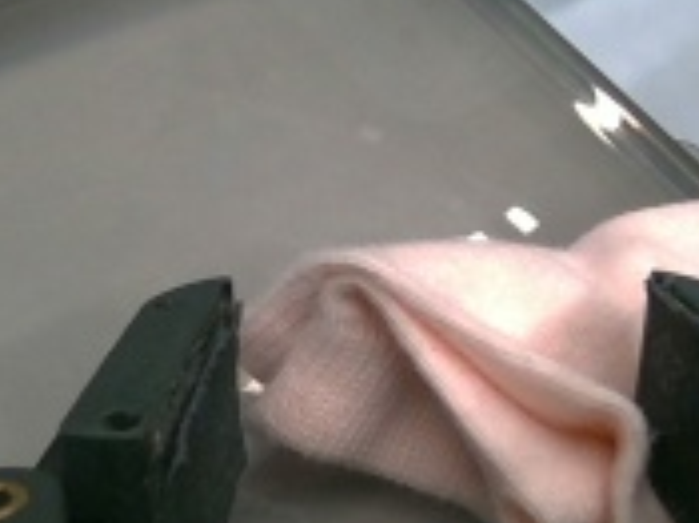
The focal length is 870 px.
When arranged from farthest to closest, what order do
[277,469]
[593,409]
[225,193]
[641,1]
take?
1. [641,1]
2. [225,193]
3. [277,469]
4. [593,409]

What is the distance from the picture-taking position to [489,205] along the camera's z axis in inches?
6.09

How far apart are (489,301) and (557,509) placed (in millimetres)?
23

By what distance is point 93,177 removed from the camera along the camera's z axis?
0.452 ft

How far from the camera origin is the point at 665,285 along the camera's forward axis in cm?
9.1

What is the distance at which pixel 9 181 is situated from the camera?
0.13m

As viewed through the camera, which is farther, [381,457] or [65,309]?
[65,309]

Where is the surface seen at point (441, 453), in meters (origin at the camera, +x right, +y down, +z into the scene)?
(0.010, 0.021, 0.096)

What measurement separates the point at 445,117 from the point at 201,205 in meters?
0.05

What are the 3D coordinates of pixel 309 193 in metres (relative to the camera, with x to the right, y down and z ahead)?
(-0.007, -0.011, 0.146)

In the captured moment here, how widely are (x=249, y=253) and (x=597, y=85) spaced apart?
0.08 m

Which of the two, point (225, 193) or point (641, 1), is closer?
point (225, 193)

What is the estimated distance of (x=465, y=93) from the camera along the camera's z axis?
16.9 cm

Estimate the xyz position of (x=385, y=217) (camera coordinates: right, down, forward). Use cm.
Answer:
(0.6, -0.7, 14.7)

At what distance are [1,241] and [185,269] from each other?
27 mm

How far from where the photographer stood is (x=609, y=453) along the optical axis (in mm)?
91

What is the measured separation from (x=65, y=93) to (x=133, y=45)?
0.055 feet

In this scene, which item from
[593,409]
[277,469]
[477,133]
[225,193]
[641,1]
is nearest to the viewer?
[593,409]

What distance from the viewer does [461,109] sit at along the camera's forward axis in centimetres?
16.7

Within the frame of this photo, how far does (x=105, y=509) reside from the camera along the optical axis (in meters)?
0.07

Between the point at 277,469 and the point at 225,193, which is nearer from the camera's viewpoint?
the point at 277,469

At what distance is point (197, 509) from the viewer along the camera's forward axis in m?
0.08

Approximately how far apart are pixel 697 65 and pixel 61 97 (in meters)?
0.14
